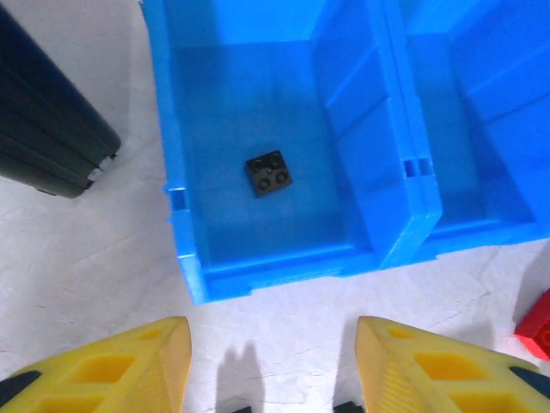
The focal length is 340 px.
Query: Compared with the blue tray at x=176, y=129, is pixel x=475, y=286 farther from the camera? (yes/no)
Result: yes
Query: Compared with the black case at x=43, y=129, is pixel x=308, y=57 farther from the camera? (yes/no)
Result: yes
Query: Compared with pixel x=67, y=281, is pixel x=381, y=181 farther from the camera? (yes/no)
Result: no
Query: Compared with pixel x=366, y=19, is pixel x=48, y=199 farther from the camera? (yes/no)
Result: yes
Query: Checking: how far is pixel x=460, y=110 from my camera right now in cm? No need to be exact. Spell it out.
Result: thirty-five centimetres
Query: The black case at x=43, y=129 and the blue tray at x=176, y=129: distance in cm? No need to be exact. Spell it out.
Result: seven centimetres
